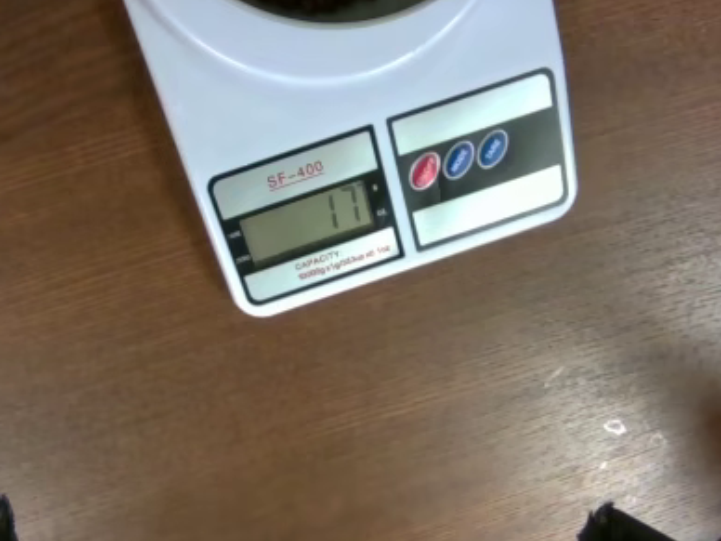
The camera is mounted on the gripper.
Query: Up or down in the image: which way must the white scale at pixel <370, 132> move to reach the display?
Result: down
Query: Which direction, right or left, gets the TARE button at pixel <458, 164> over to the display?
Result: left
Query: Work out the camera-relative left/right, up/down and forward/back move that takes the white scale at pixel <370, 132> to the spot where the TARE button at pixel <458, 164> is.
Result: right by 3.6 cm / down by 1.0 cm / forward by 0.9 cm
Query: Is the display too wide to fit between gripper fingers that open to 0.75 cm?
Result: yep
